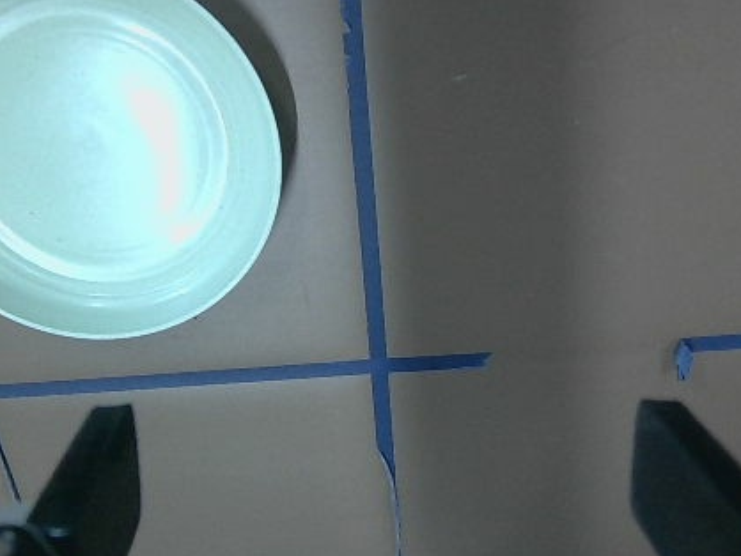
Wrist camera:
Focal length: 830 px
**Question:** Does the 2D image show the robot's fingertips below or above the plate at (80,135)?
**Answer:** below

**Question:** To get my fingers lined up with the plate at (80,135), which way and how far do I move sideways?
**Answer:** 13.9 cm to the left

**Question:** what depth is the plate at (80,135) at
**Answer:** 41.4 cm

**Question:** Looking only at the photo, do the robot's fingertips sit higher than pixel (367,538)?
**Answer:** yes

